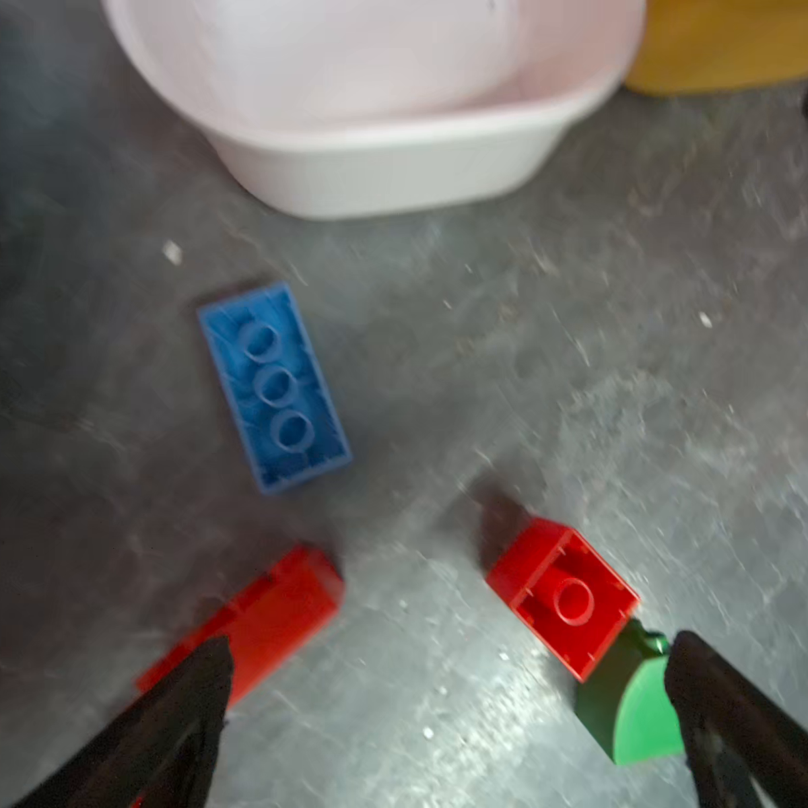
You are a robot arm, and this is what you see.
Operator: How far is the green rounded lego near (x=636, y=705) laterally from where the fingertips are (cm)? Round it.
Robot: Something like 6 cm right.
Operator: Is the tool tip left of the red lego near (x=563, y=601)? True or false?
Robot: True
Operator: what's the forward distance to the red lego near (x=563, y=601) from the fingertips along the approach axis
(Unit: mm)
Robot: Around 45 mm forward.
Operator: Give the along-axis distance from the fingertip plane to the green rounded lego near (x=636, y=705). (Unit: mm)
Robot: Still 32 mm.
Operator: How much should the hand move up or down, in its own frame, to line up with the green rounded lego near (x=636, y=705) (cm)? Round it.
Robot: Move the gripper 7 cm down.
